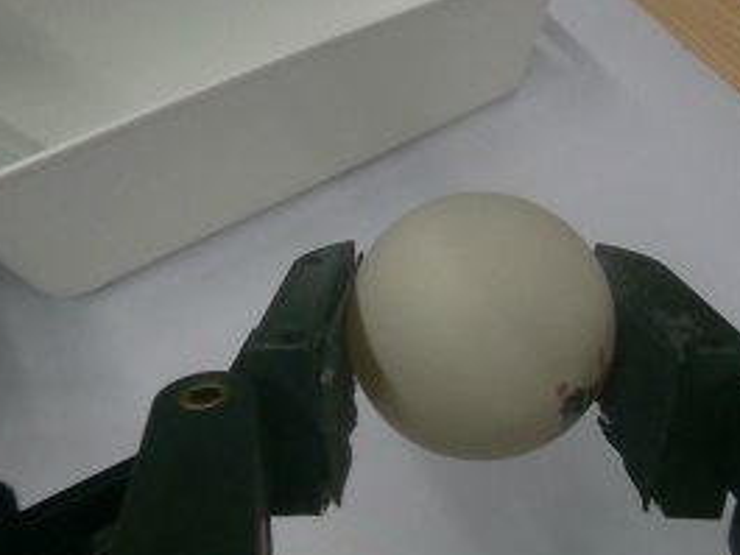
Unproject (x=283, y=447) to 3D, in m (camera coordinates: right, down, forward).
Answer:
(-0.009, 0.019, 0.068)

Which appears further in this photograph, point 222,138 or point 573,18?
point 573,18

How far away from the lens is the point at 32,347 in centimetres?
27.2

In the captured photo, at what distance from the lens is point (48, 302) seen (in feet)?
0.924

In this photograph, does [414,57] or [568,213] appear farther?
[568,213]

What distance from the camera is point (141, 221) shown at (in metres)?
0.253

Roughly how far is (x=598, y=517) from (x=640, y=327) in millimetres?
198

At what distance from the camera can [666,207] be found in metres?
0.301

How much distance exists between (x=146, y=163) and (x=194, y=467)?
0.194 metres

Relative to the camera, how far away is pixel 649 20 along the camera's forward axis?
0.363 meters

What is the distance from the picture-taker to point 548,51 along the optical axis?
351mm

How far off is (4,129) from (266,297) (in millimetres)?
146

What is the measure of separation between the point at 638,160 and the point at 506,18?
0.110 metres

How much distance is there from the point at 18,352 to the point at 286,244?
0.404ft

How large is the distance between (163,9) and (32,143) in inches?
3.68

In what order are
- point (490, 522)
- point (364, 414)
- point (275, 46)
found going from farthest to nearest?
point (275, 46), point (364, 414), point (490, 522)

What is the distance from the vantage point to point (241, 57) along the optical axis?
1.071ft

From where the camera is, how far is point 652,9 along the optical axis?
0.399m

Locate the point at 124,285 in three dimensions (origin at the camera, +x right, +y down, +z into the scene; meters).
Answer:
(-0.111, 0.004, 0.285)

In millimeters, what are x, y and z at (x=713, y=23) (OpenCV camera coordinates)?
(234, -173, 392)

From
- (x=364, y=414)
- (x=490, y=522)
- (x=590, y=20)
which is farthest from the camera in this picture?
(x=590, y=20)

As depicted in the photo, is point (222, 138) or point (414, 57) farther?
point (414, 57)

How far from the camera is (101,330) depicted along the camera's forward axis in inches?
10.84
